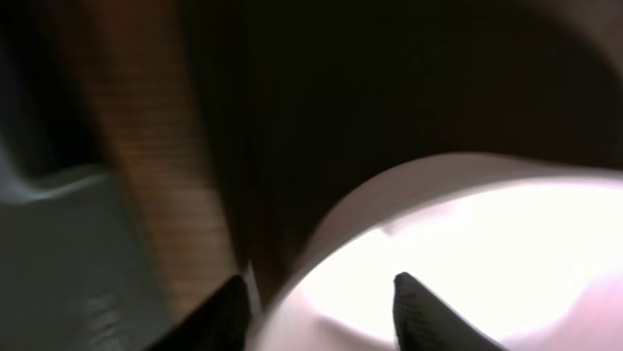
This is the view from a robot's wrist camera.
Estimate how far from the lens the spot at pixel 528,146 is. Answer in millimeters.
96 mm.
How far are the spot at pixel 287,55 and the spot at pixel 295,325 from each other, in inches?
3.8 in.
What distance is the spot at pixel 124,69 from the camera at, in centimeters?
9.5 cm.
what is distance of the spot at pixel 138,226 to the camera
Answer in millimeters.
117 mm.
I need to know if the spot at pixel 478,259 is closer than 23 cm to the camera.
Yes.
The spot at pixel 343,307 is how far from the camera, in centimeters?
12.6 cm.
